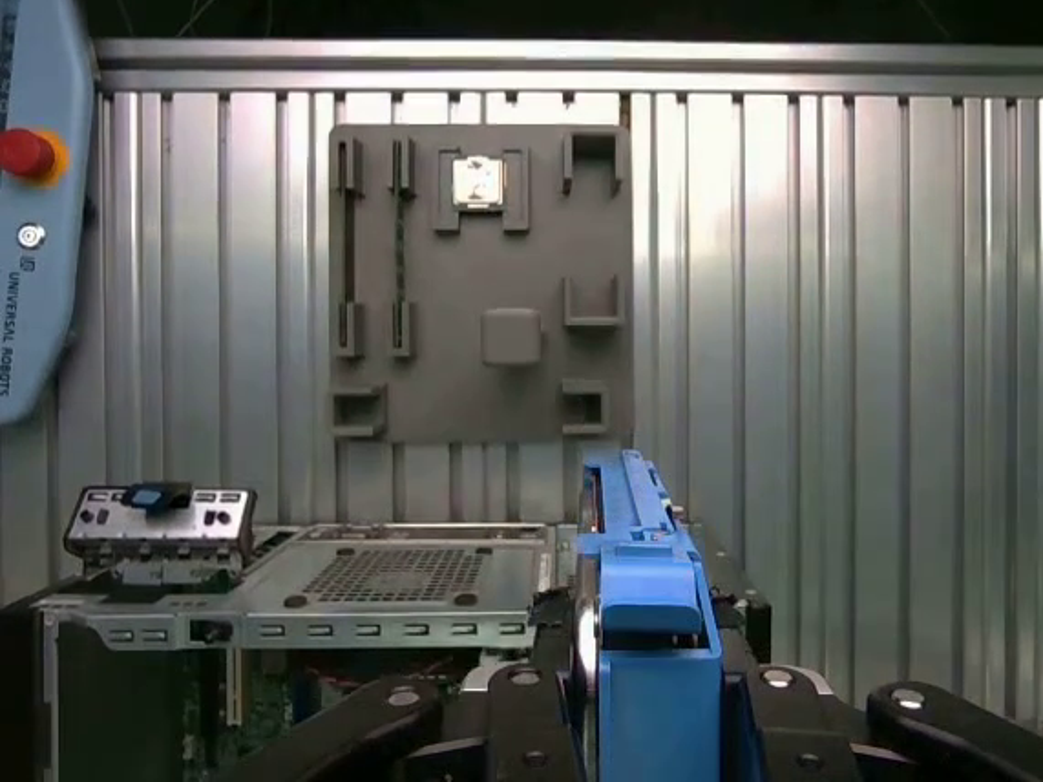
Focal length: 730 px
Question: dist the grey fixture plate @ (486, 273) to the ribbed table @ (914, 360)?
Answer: about 30.6 cm

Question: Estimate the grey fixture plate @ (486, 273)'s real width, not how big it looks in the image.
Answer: about 20.0 cm

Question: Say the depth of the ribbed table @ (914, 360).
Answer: about 51.0 cm

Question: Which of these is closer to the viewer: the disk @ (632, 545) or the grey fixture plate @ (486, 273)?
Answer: the disk

